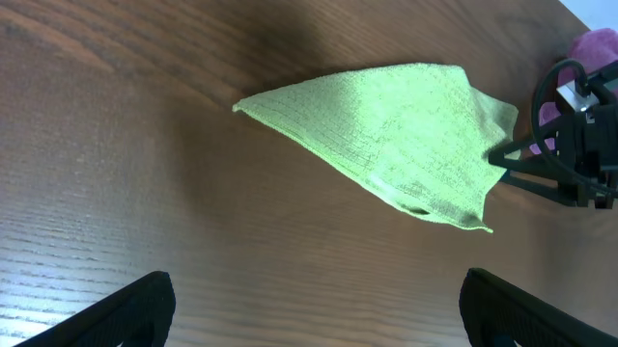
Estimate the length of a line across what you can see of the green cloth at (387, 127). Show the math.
Physical size ≈ 13.7 cm
Edges: (355, 181), (426, 64)
Size in the image = √((426 − 355)² + (181 − 64)²) = 137 px
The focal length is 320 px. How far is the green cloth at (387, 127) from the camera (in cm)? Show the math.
Depth = focal length × physical size ÷ size in the image = 320 × 13.7 ÷ 137 = 32.0 cm
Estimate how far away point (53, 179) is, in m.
0.20
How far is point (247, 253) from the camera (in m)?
0.26
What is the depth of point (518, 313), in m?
0.06
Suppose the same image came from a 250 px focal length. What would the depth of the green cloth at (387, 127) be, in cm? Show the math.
Depth = focal length × physical size ÷ size in the image = 250 × 13.7 ÷ 137 = 25.0 cm
